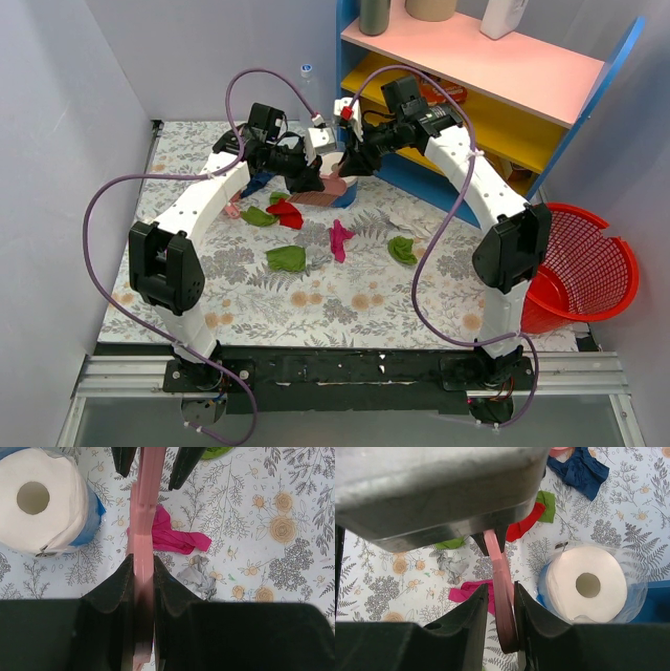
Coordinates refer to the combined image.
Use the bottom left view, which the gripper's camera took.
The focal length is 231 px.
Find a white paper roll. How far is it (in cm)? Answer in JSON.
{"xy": [34, 501], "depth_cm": 24.1}
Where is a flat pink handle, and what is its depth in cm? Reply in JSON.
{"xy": [142, 514], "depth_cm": 10.8}
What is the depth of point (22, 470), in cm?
23.9
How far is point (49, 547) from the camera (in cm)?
20.5
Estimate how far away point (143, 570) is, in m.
0.111
